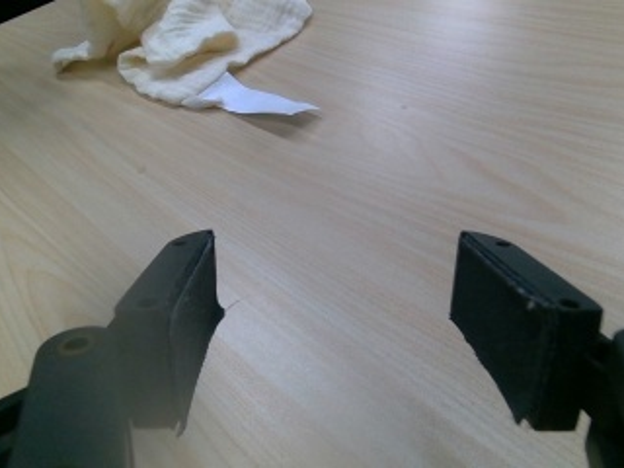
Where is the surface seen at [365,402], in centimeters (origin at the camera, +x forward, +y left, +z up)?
(14.4, -1.8, -5.7)

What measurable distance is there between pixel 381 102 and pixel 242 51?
13.7 cm

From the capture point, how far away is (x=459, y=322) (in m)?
0.10

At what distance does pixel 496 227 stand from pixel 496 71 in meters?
0.13

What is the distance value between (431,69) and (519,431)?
0.743 feet

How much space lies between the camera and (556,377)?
0.07 meters

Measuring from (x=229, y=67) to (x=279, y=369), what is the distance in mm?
249

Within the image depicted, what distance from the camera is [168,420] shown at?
0.07 meters

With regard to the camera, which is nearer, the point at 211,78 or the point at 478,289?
the point at 478,289

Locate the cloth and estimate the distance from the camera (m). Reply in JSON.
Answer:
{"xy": [188, 39], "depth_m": 0.322}

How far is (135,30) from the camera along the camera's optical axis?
35.0 centimetres

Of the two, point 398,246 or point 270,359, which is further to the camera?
point 398,246

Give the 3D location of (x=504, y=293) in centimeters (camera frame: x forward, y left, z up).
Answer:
(7.9, -3.5, -1.1)

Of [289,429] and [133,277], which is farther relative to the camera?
[133,277]

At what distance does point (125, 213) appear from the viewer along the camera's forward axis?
225 mm

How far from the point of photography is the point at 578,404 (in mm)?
70

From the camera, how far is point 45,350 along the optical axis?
64mm

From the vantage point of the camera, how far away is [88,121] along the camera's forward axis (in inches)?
11.72
